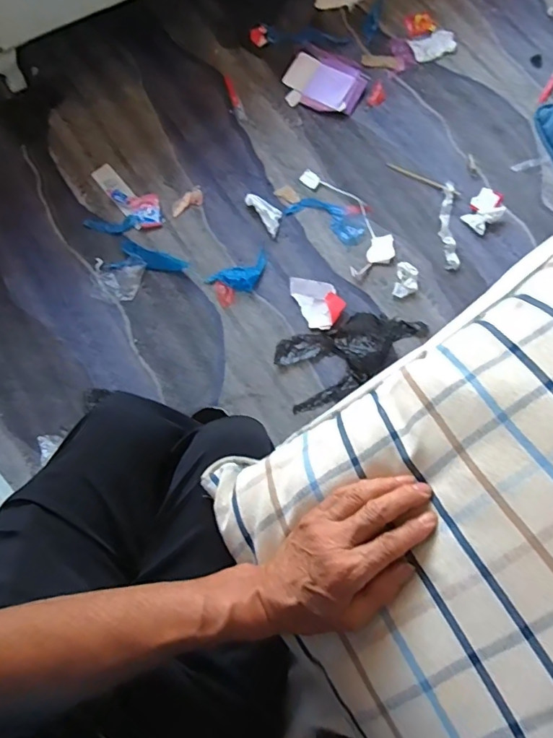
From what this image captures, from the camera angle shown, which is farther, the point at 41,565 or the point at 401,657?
the point at 41,565

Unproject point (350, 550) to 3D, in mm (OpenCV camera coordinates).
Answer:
(54, 133, 361)

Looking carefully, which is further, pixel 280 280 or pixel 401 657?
pixel 280 280

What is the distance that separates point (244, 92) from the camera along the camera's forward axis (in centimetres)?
118.8

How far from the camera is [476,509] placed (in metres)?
0.366

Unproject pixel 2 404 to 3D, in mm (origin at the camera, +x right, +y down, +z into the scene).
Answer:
(-554, 71, 997)

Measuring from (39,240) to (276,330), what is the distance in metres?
0.558

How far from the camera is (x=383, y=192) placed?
1.124m

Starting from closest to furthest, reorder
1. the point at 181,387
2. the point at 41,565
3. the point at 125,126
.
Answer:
the point at 41,565 → the point at 181,387 → the point at 125,126

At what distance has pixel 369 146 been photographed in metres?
1.142

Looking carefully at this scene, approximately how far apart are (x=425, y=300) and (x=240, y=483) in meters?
0.757

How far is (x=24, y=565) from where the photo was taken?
1.429 ft

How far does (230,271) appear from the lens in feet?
3.587

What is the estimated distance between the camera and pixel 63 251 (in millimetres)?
1084

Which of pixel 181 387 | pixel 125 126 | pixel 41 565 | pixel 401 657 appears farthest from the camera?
pixel 125 126

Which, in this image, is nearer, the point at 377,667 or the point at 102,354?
the point at 377,667

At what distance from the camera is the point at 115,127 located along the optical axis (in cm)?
115.4

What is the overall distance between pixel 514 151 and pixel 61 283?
3.485ft

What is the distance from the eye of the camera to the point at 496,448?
371 mm

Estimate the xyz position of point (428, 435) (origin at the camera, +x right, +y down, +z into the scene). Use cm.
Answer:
(12.4, 5.4, 40.3)

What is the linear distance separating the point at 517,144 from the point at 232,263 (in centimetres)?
71.1

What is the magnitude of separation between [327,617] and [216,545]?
0.439 ft

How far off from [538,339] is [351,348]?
664 mm
